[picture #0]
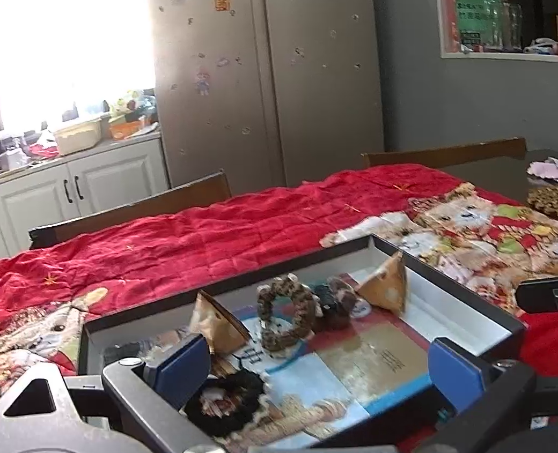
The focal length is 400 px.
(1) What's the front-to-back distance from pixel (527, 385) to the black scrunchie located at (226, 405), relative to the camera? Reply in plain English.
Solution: by 18 cm
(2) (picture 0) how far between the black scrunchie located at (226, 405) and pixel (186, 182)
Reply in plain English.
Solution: Roughly 130 cm.
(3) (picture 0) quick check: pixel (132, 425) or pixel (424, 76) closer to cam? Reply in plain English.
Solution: Pixel (132, 425), I think.
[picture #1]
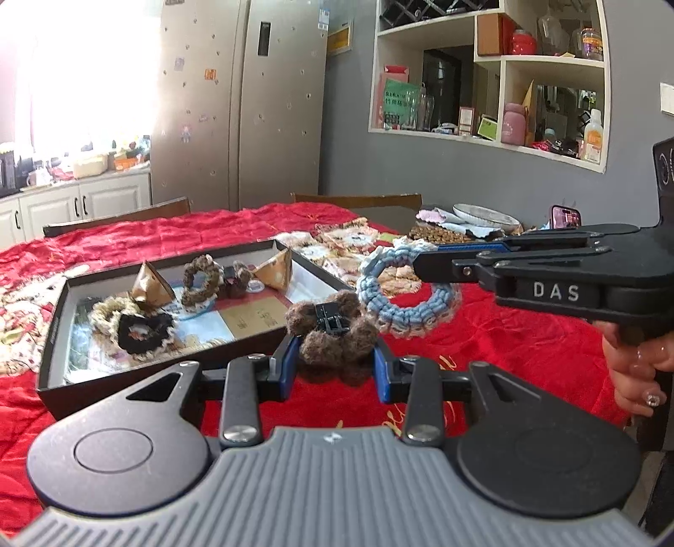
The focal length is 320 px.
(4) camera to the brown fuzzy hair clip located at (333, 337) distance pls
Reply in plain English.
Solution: It's about 14 cm away.
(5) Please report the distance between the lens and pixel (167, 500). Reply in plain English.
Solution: That's 4 cm.
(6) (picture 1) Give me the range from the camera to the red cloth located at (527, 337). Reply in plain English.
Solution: Depth: 32 cm.
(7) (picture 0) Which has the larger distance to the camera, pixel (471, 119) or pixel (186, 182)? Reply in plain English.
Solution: My answer is pixel (186, 182).
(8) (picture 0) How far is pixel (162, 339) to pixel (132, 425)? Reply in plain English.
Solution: About 29 cm.
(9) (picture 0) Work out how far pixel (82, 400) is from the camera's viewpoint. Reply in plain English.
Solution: It's roughly 9 cm from the lens.
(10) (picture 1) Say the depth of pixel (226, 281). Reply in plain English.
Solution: Somewhere near 35 cm.
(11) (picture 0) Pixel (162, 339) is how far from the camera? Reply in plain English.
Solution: About 35 cm from the camera.
